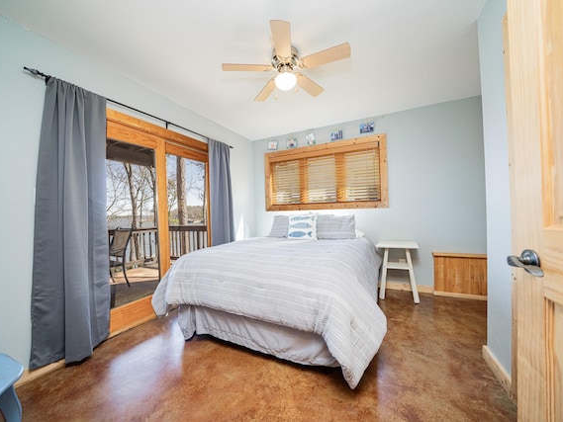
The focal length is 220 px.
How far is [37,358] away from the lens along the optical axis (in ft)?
4.95

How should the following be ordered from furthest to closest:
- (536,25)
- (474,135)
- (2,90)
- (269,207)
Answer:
(269,207) > (474,135) > (2,90) > (536,25)

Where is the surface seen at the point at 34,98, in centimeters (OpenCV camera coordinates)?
(-181, -82, 157)

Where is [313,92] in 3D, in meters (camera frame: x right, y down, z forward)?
(0.30, -1.11, 2.05)

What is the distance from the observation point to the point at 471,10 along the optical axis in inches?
61.0

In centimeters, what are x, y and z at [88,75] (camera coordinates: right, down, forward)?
(-168, -118, 188)

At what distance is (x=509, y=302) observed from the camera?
129 centimetres

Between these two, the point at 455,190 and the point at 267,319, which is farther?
the point at 455,190

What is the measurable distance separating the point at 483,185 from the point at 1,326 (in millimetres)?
4573

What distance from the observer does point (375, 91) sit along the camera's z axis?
254 cm

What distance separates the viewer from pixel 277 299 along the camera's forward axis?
1434 mm

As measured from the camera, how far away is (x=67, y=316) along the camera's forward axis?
1.58 m

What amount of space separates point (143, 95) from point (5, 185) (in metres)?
1.42

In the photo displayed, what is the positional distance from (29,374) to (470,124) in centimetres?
479

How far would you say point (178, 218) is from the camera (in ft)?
9.05

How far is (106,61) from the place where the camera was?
193 cm

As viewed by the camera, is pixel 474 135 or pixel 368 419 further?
pixel 474 135

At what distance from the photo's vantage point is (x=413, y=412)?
116cm

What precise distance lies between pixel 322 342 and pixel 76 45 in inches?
115

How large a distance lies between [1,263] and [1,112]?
101 centimetres

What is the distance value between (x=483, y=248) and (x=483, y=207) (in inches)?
19.8

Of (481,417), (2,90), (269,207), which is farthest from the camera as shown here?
(269,207)

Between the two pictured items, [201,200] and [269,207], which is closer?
[201,200]
